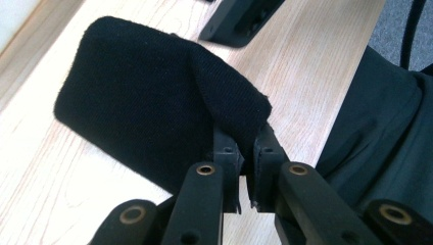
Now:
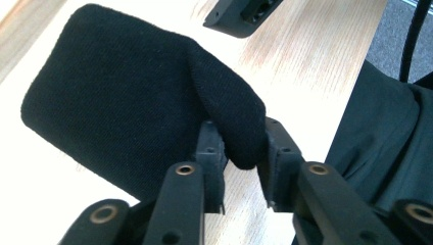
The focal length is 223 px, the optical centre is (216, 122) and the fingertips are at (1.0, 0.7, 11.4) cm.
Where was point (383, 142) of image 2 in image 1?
[385, 125]
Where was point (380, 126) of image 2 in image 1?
[383, 110]
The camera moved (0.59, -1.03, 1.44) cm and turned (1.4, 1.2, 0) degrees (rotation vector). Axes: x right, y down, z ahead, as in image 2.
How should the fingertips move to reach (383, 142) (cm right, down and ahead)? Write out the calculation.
In image 1: (385, 125)
Lens distortion: small
With the camera's turn undone = (385, 125) rotated by (-1.4, -1.2, 0) degrees = (378, 130)
Shift in y = 130 − 142 = -12 px
Pixels from centre = 130 − 122 = 8 px
Depth = (focal length × move down − pixels from centre × move ahead) ÷ shift = (223 × (-1.03) − 8 × 1.44) ÷ (-12) = (-229.69 − 11.52) ÷ (-12) = -241.21 ÷ (-12) = 20.1 cm
Right of the camera ≈ 15.2 cm
Down from the camera ≈ 1.8 cm
Offset = (right, down, depth) − fingertips = (15.2, 1.8, 20.1) − (1.0, 0.7, 11.4) = (14.2, 1.1, 8.7) cm
Would closing now pinch that exact spot? no
